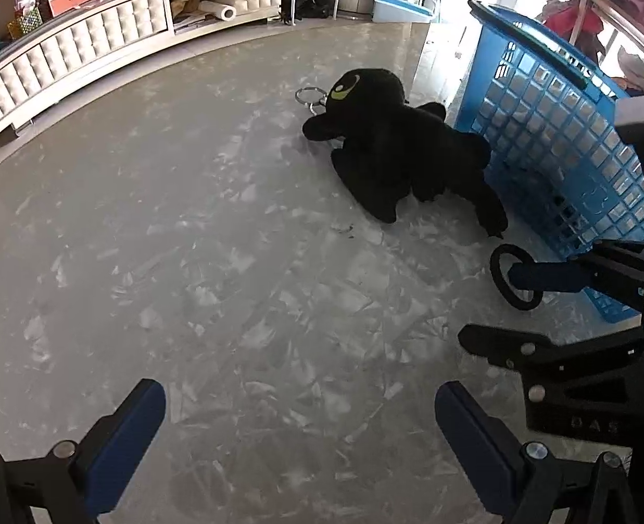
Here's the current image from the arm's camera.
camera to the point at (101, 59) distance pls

About 89.5 centimetres.

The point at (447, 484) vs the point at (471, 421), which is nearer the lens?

The point at (471, 421).

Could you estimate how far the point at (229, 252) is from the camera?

About 18.0 centimetres.

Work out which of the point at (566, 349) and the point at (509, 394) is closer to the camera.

The point at (566, 349).

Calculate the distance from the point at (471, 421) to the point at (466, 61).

About 50.4 centimetres.

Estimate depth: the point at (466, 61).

About 38.6 centimetres.

